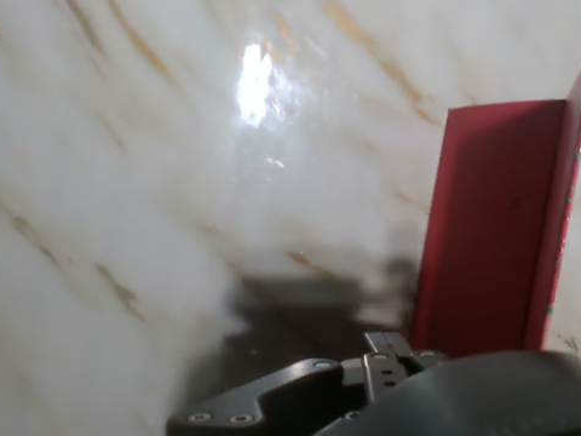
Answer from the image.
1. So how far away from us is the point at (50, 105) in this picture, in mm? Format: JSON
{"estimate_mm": 407}
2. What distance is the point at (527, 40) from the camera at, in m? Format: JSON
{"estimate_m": 0.42}
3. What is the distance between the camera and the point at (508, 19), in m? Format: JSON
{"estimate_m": 0.42}
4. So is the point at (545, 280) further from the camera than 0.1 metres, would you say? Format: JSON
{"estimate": true}
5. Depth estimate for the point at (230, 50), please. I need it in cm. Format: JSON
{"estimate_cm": 41}
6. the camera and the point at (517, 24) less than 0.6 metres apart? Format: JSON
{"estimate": true}
